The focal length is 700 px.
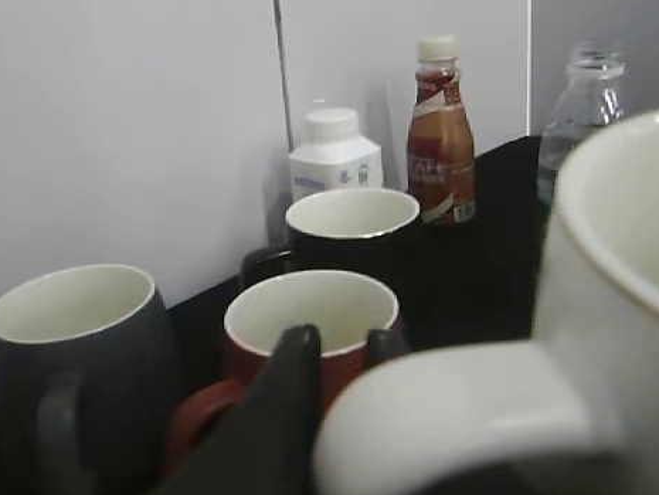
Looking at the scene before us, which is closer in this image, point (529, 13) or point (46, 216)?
point (46, 216)

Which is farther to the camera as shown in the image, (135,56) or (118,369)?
(135,56)

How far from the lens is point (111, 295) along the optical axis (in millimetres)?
368

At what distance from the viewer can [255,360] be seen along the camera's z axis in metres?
0.284

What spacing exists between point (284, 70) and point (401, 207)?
0.592ft

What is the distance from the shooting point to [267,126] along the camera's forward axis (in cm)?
53.7

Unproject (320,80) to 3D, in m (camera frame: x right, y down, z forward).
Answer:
(-0.007, -0.139, 0.570)

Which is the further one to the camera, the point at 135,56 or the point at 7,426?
the point at 135,56

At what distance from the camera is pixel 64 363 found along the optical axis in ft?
0.996

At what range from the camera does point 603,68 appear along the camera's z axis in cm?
41.5

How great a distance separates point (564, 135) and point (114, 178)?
291mm

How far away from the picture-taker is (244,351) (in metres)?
0.287

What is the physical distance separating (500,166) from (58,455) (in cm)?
55.6

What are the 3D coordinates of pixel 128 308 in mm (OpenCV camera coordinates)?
(-103, 31, 362)

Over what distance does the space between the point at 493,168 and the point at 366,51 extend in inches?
8.23

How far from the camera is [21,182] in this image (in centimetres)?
40.3

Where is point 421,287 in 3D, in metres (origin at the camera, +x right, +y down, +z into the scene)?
(0.065, 0.028, 0.493)

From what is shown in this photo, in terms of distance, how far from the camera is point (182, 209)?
1.618ft

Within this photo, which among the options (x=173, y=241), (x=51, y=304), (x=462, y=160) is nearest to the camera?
(x=51, y=304)

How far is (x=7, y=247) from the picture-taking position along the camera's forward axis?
15.97 inches

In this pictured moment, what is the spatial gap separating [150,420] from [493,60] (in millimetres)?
585

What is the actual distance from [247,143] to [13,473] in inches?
10.95

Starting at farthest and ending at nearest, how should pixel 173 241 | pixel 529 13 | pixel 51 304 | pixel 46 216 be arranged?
1. pixel 529 13
2. pixel 173 241
3. pixel 46 216
4. pixel 51 304
